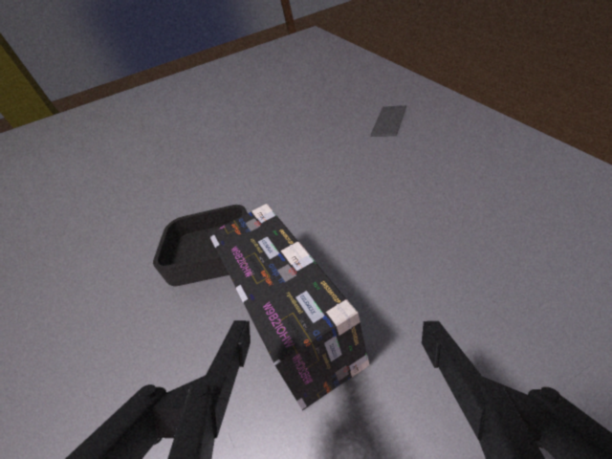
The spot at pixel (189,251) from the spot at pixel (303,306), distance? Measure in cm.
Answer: 17.9 cm
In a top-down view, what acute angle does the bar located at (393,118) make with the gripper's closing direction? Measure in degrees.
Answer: 70 degrees
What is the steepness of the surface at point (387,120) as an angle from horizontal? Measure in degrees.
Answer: 0 degrees
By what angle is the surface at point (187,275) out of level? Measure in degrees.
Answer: 90 degrees
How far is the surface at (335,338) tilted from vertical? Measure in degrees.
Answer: 0 degrees
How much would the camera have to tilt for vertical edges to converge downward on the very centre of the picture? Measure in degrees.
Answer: 49 degrees
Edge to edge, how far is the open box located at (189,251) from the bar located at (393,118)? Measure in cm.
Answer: 18.0 cm
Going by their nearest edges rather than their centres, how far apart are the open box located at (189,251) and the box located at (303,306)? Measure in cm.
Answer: 1.0 cm
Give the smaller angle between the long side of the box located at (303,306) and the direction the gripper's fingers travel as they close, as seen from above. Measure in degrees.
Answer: 61 degrees
